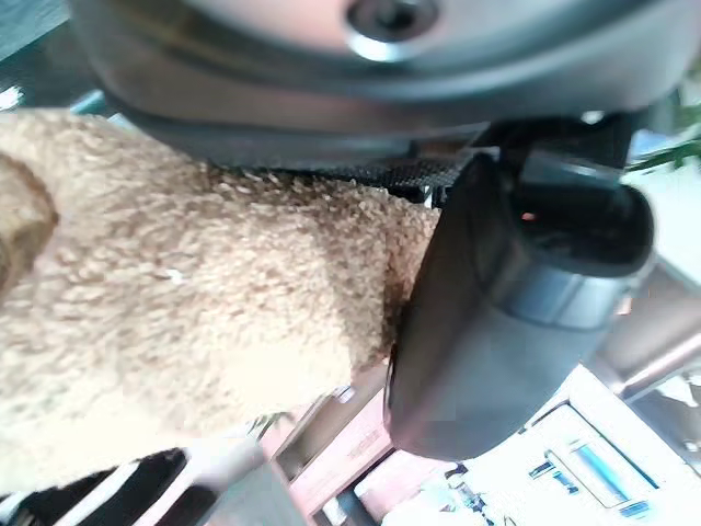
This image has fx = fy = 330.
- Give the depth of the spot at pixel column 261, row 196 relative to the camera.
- ~7.3 centimetres
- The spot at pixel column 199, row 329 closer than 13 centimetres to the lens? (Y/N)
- Y
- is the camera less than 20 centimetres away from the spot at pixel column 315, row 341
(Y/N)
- Y
